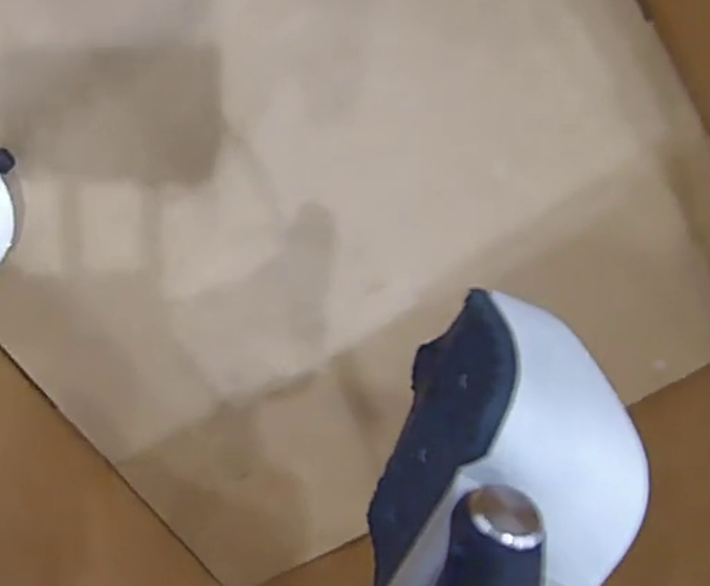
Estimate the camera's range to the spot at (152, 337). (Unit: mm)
Estimated at 218 millimeters.
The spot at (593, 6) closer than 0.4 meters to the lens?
yes
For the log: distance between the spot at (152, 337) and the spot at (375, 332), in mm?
Straight line: 76 millimeters.
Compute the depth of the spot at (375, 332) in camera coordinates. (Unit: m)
The spot at (375, 332) sits about 0.234 meters away.
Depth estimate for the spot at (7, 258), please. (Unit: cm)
Roughly 19.7 centimeters.
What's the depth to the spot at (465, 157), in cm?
21.8 centimeters, roughly.
